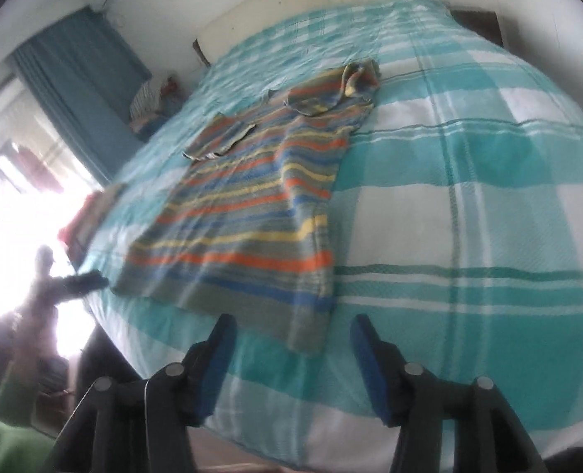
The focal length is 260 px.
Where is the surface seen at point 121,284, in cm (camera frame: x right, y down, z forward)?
(-23.9, 6.3, 29.8)

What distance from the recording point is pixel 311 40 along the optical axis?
3.266 ft

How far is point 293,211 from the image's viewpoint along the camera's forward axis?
21.1cm

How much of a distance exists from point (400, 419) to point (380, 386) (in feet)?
0.046

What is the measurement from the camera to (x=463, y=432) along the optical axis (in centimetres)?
4.6

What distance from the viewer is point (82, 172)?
1.668 m

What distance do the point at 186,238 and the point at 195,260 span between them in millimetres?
47

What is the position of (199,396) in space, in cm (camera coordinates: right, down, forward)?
(-2.8, 4.8, 6.3)

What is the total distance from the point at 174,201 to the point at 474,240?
0.379 meters

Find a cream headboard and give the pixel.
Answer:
(309, 6)

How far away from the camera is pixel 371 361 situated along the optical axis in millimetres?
80

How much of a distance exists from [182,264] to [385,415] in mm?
238

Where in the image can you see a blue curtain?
(80, 89)

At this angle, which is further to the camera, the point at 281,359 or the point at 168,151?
the point at 168,151

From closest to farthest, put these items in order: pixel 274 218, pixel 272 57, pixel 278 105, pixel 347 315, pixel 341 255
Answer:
pixel 347 315 < pixel 341 255 < pixel 274 218 < pixel 278 105 < pixel 272 57

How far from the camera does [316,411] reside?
0.387ft

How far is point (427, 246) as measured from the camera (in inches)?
5.42

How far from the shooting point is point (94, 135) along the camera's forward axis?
5.189 feet

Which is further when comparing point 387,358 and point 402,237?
point 402,237
